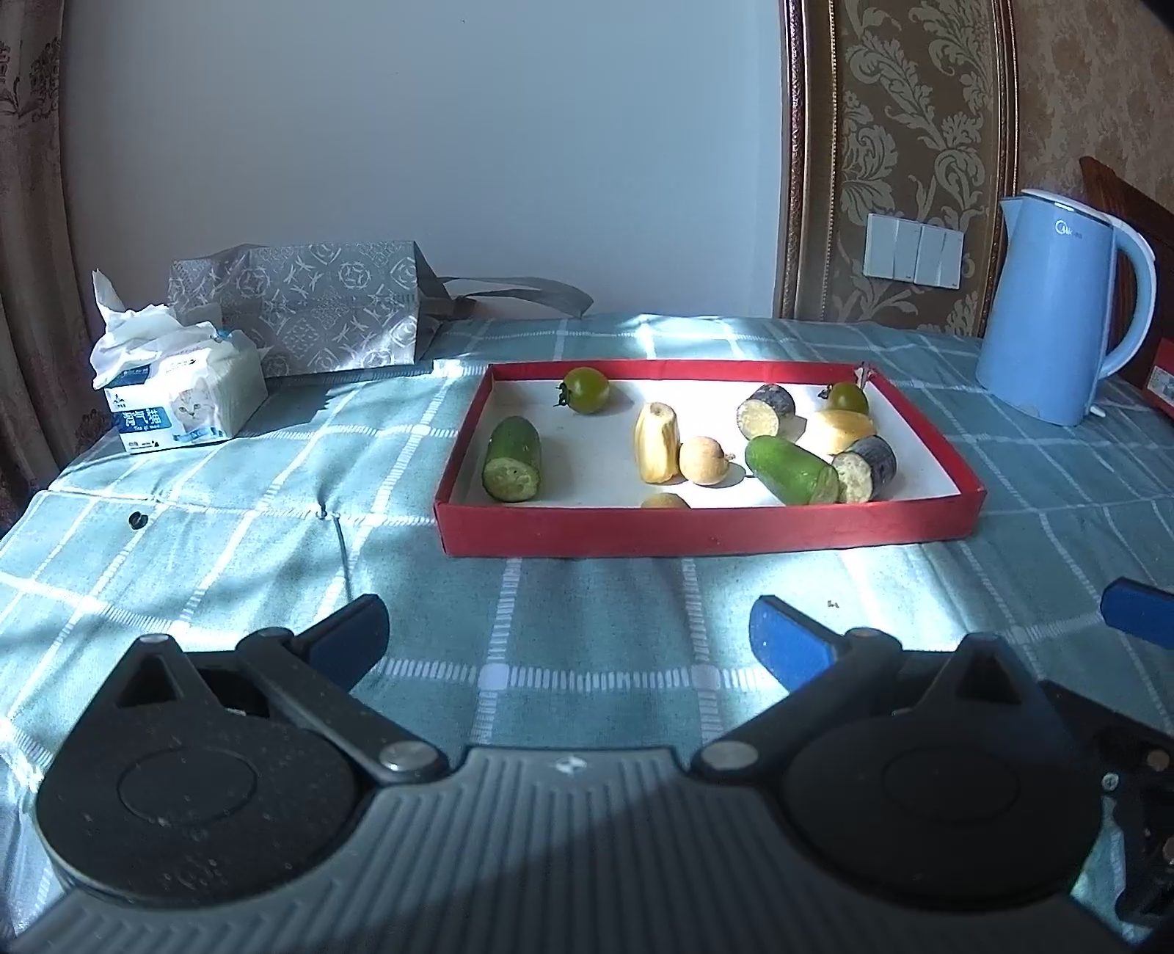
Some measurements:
[request] To get the grey patterned bag near [323, 306] out of the picture by the shortest sideways route, do I slide it left or right?
[reply] left
[request] Sorting the image centre and the grey patterned bag near [323, 306] by x descending, which comes first, the centre or the object?
[reply] the centre
